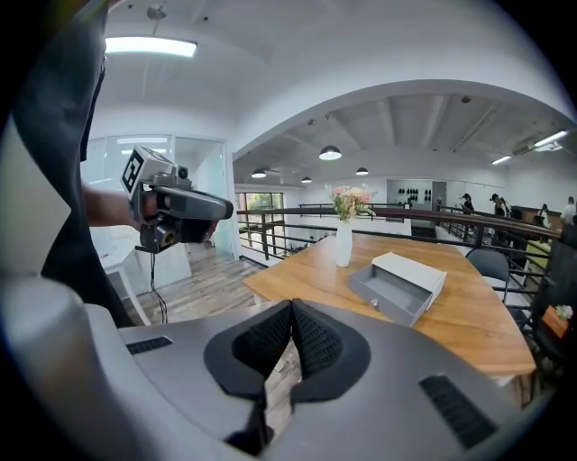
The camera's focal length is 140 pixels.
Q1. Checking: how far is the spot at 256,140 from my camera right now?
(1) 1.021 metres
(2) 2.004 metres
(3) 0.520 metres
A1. 2

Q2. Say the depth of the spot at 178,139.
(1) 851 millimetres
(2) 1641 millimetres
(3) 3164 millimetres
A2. 2

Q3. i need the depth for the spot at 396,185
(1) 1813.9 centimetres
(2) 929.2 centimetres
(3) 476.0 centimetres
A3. 3

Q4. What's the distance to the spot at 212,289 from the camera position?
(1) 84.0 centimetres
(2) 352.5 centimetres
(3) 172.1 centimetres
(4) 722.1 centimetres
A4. 3

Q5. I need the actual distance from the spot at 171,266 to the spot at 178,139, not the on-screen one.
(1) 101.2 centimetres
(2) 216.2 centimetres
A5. 2

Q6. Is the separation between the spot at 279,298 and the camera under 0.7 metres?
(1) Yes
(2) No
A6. 1

